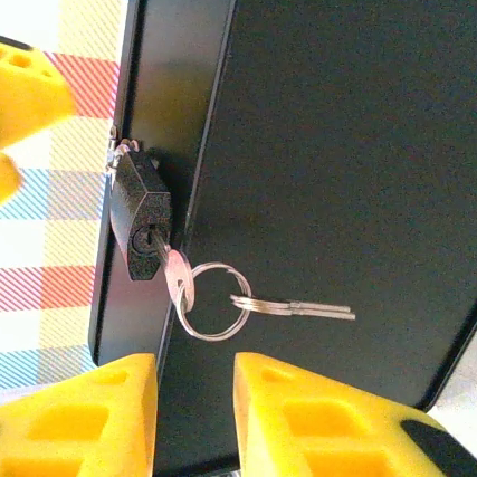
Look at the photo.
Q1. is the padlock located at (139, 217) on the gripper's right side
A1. no

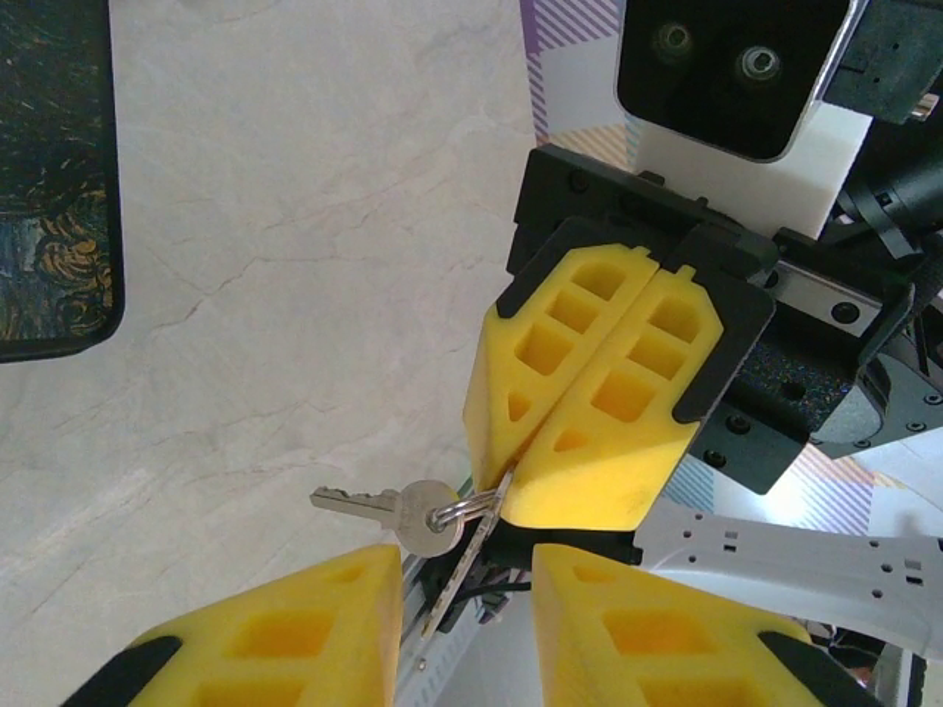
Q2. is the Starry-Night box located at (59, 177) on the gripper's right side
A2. no

